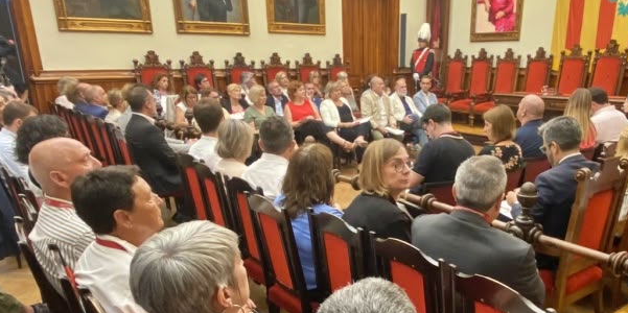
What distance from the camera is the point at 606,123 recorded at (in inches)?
155

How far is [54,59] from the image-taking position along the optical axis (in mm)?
7064

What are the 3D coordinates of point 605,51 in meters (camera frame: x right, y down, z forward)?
(4.30, -1.54, 6.79)

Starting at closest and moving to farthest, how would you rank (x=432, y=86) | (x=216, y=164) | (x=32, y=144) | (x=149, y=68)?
(x=32, y=144), (x=216, y=164), (x=149, y=68), (x=432, y=86)

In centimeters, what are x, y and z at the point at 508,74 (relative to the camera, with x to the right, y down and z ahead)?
(327, -135, 791)

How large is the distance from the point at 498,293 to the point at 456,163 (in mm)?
2050

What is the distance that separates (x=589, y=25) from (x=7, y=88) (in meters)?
7.58

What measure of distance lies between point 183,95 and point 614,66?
6.07m

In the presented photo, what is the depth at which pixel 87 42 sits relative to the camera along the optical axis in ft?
23.8

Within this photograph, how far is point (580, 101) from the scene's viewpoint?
136 inches

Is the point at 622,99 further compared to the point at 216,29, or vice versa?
the point at 216,29

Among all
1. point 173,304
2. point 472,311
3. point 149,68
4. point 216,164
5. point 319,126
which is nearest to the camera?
point 173,304

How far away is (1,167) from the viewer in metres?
3.02

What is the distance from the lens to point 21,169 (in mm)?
3348

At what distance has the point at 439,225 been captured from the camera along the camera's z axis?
1756 mm

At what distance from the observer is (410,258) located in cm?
152

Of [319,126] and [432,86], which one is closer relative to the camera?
[319,126]

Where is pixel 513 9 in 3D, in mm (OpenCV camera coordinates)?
(3430, -2469, 8132)

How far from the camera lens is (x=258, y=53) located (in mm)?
8301

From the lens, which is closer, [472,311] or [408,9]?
[472,311]

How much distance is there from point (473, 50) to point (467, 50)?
127 mm

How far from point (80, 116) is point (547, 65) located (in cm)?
639

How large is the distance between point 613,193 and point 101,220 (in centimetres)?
224
